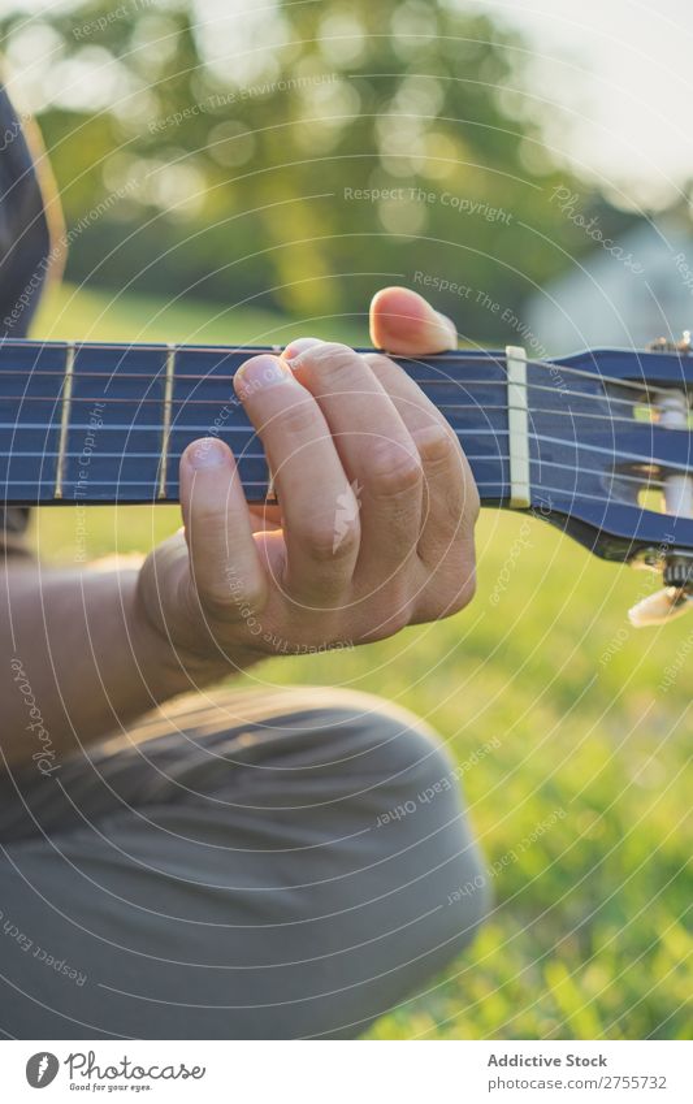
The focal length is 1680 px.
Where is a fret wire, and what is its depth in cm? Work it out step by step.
Position in the image: (64, 419)
Edge pixels: (57, 497), (72, 342)
Apparent size = √((72 - 57)² + (497 - 342)²) = 156 px
Real size ≈ 5.2 cm
Distance from the camera = focal length × real size / apparent size = 1680 × 5.2 / 156 = 56.0 cm
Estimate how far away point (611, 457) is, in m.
0.57
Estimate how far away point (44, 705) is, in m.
0.58
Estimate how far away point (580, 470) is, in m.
0.56
